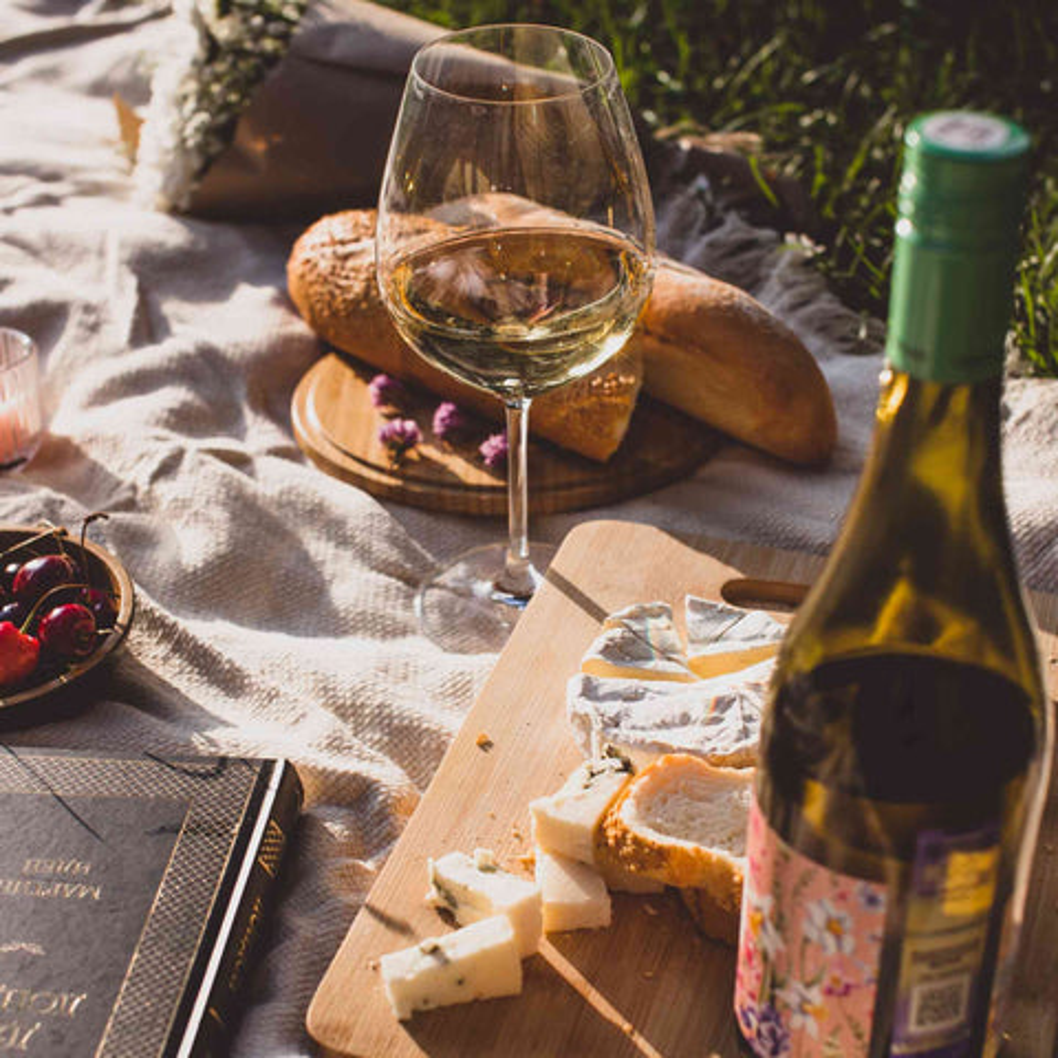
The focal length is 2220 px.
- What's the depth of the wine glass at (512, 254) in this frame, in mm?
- The camera is 762 millimeters from the wine glass at (512, 254).
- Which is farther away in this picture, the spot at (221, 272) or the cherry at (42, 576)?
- The more distant is the spot at (221, 272).
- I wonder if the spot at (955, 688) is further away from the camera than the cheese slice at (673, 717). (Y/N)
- N
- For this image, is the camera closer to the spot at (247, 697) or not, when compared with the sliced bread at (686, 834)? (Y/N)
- N
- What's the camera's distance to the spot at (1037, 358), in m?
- Approximately 0.991 meters.
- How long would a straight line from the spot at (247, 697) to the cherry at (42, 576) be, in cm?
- About 8.4 centimeters, straight-line.
